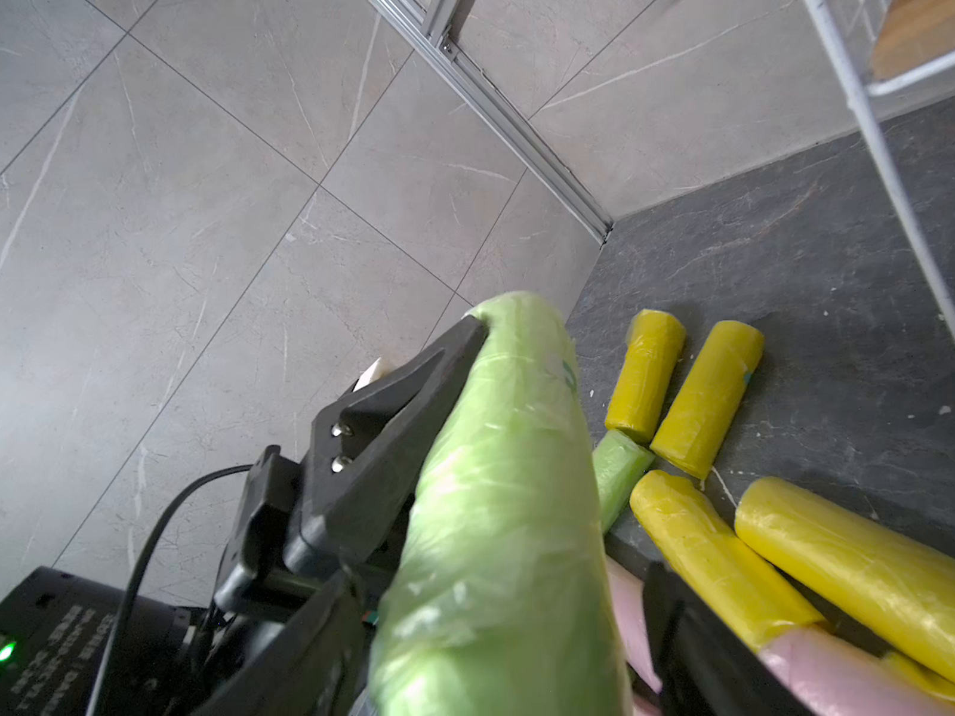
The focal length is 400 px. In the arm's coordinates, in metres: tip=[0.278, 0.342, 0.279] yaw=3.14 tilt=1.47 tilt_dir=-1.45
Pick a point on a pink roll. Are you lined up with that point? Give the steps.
Pink roll: at (844, 684)
Going straight down, the gripper lands at: (513, 587)
Offset right in the picture ≈ 0.007 m
Offset up in the picture ≈ 0.026 m, after correcting for the viewing angle (in raw pixels, the point is below the landing spot)
Picture right, in the arm's axes = (cos(yaw), sin(yaw)) = (cos(3.14), sin(3.14)) = (-1.000, 0.002)
Picture up, in the arm's axes = (-sin(yaw), cos(yaw)) = (-0.002, -1.000)
Move = offset right × picture right + offset up × picture up = 0.007 × (-1.000, 0.002) + 0.026 × (-0.002, -1.000) = (-0.007, -0.026) m
New position = tip + move = (0.278, 0.342) + (-0.007, -0.026) = (0.271, 0.316) m
Length of the move = √((-0.007)² + (-0.026)²) = 0.027 m
Lined up (within 0.02 m)? 0.027 ≥ 0.02, so no
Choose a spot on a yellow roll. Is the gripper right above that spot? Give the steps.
Yellow roll: at (729, 575)
Going straight down, the gripper lands at: (513, 587)
Offset right in the picture ≈ -0.027 m, after correcting for the viewing angle (in raw pixels, the point is right of the landing spot)
Offset up in the picture ≈ 0.091 m
Picture right, in the arm's axes = (cos(yaw), sin(yaw)) = (cos(3.14), sin(3.14)) = (-1.000, 0.002)
Picture up, in the arm's axes = (-sin(yaw), cos(yaw)) = (-0.002, -1.000)
Move = offset right × picture right + offset up × picture up = -0.027 × (-1.000, 0.002) + 0.091 × (-0.002, -1.000) = (0.027, -0.091) m
New position = tip + move = (0.278, 0.342) + (0.027, -0.091) = (0.305, 0.251) m
Length of the move = √(0.027² + (-0.091)²) = 0.095 m
Lined up (within 0.02 m)? 0.095 ≥ 0.02, so no
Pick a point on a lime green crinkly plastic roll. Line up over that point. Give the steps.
Lime green crinkly plastic roll: at (498, 637)
Going straight down, the gripper lands at: (513, 587)
Offset right in the picture ≈ 0.005 m, after correcting for the viewing angle (in raw pixels, the point is left of the landing spot)
Offset up in the picture ≈ -0.015 m
Picture right, in the arm's axes = (cos(yaw), sin(yaw)) = (cos(3.14), sin(3.14)) = (-1.000, 0.002)
Picture up, in the arm's axes = (-sin(yaw), cos(yaw)) = (-0.002, -1.000)
Move = offset right × picture right + offset up × picture up = 0.005 × (-1.000, 0.002) + (-0.015) × (-0.002, -1.000) = (-0.005, 0.015) m
New position = tip + move = (0.278, 0.342) + (-0.005, 0.015) = (0.273, 0.357) m
Length of the move = √((-0.005)² + 0.015²) = 0.016 m
Already lined up (within 0.02 m)? 0.016 < 0.02, so yes
